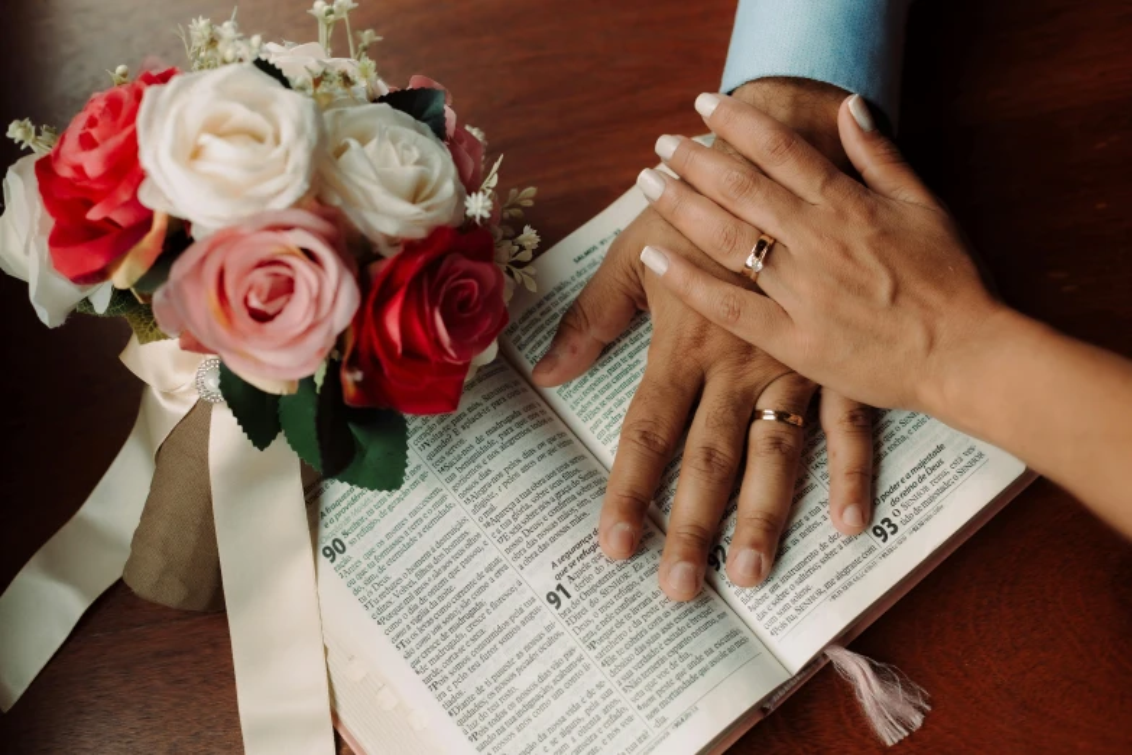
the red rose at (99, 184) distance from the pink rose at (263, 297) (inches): 2.8
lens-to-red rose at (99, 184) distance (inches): 17.3
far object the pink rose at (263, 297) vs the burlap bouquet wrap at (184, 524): burlap bouquet wrap
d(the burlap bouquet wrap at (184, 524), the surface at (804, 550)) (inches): 10.1
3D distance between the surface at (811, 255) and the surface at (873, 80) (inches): 3.9
